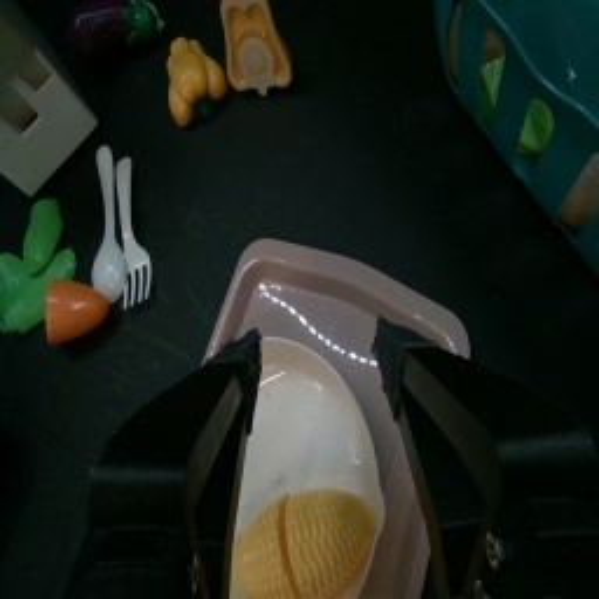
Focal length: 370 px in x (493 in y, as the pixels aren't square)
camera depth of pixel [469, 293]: 0.24 metres
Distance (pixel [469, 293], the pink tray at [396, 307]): 0.05 metres
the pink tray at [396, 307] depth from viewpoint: 0.23 metres
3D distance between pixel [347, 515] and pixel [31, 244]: 0.29 metres
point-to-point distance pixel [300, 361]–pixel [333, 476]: 0.05 metres
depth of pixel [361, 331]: 0.24 metres
